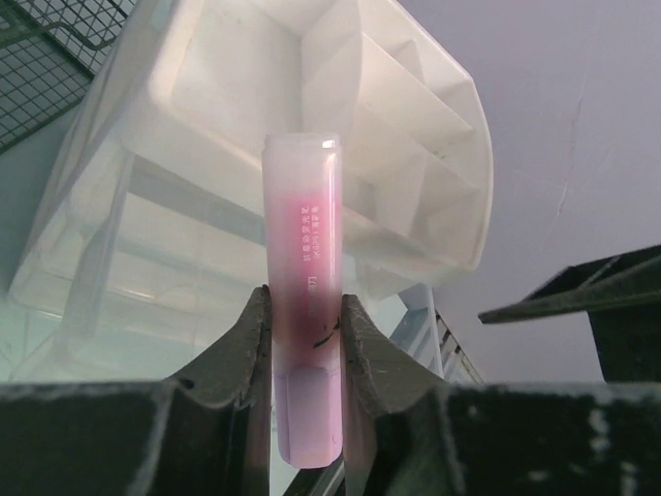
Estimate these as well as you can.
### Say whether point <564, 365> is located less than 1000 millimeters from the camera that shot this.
yes

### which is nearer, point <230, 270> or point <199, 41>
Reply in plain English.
Point <199, 41> is in front.

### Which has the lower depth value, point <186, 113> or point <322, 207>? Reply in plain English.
Point <322, 207> is closer to the camera.

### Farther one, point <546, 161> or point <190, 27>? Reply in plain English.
Point <546, 161> is deeper.

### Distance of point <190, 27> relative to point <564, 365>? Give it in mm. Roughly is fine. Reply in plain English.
My estimate is 647 millimeters.

